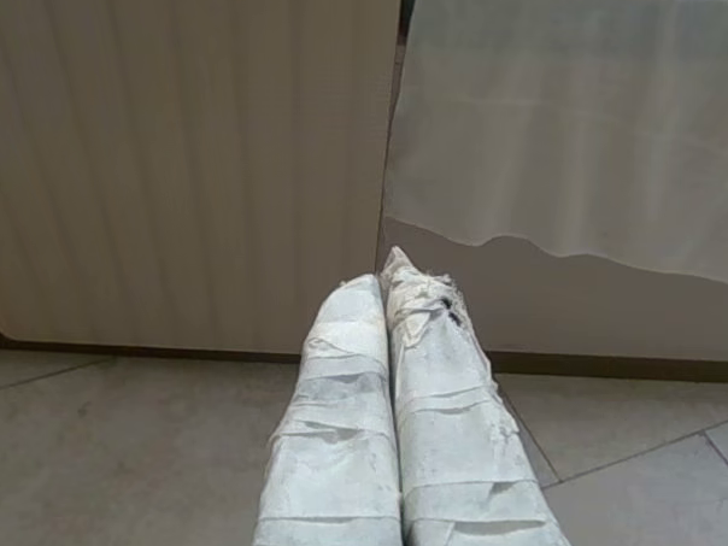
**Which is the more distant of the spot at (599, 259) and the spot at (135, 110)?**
The spot at (599, 259).

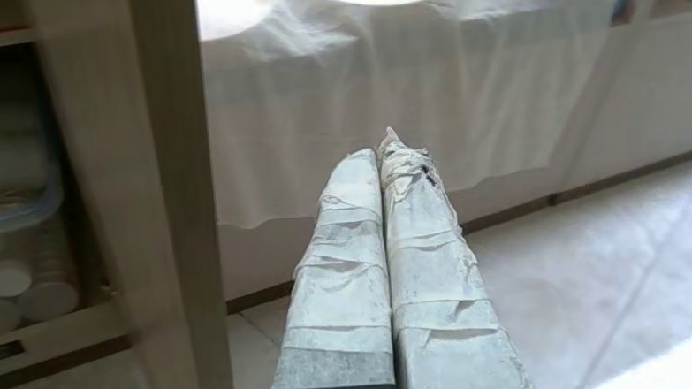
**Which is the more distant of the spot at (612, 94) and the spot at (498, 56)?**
The spot at (612, 94).

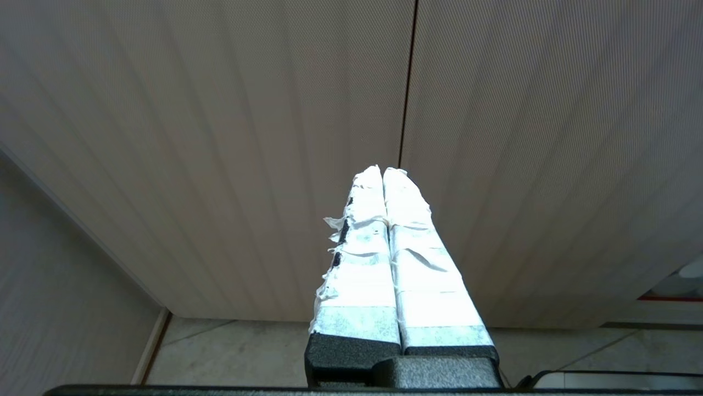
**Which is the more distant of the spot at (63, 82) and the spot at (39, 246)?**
The spot at (39, 246).

